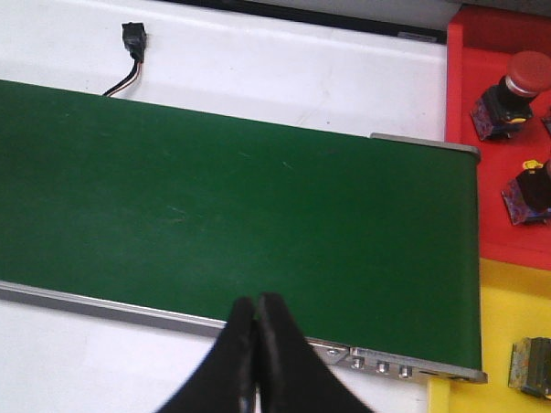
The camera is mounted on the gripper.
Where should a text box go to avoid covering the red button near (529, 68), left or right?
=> Left
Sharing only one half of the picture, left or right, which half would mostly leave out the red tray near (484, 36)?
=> Left
